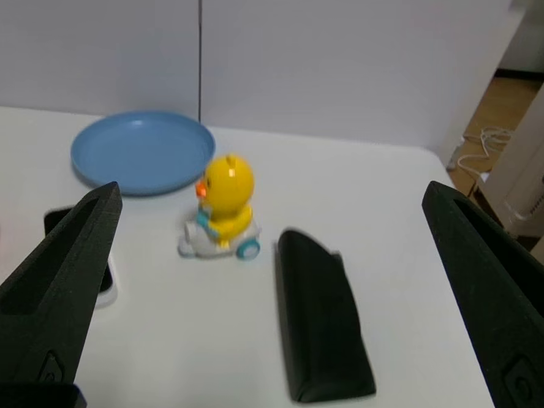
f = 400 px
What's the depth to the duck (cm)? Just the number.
38
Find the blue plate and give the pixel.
143,150
